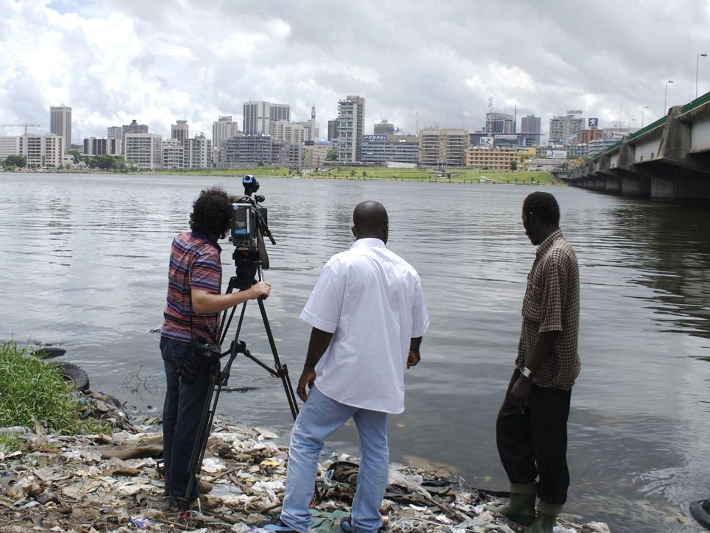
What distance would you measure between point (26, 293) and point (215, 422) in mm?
10164

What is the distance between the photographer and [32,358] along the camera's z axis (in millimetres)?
8825

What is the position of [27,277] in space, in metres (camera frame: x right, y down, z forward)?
(-7.79, 0.27, 19.56)

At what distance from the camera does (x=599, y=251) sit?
29035 mm

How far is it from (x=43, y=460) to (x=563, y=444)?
3.86 m

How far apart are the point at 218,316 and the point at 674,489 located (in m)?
4.50

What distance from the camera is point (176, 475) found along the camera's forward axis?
553cm

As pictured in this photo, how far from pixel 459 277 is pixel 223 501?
52.2 feet

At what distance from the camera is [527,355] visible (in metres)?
5.65

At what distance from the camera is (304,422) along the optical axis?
507 centimetres

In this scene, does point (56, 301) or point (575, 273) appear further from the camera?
point (56, 301)

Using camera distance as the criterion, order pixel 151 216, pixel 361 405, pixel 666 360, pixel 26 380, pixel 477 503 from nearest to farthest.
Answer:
pixel 361 405 < pixel 477 503 < pixel 26 380 < pixel 666 360 < pixel 151 216

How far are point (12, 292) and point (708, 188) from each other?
63.8 m

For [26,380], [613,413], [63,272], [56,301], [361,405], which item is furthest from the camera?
[63,272]

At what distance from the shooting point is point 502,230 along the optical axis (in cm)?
3958

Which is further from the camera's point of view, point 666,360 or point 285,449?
point 666,360

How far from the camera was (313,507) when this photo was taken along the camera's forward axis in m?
5.68

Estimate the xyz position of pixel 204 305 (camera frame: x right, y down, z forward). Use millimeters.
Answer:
(-966, 249, 5307)

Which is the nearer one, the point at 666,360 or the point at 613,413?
the point at 613,413

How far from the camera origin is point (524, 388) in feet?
18.3

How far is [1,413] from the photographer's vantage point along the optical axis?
741 cm

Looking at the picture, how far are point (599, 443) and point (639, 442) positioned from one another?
46cm

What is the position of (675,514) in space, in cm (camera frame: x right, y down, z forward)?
(265, 205, 686)
